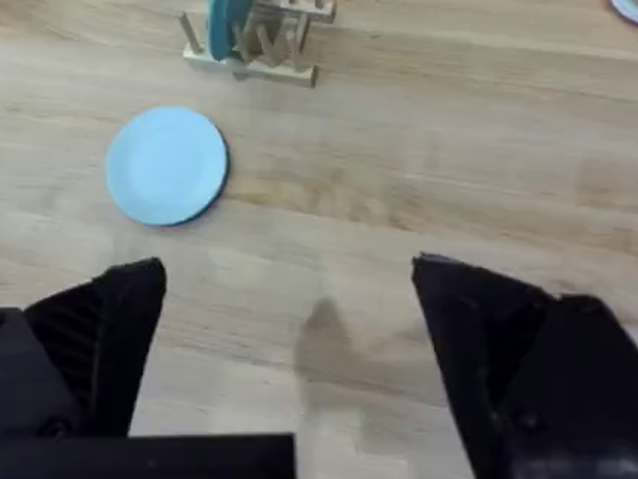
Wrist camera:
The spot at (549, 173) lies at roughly 47.0 centimeters from the camera.
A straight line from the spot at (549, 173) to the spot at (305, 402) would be 28.0 centimeters long.
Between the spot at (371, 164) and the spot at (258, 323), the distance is 17.1 centimeters.
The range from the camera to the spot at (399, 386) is 44.6 centimeters.
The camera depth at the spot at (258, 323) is 46.4 centimeters.
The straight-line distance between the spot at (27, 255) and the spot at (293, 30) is 32.9 centimeters.
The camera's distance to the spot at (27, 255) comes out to 49.4 centimeters.
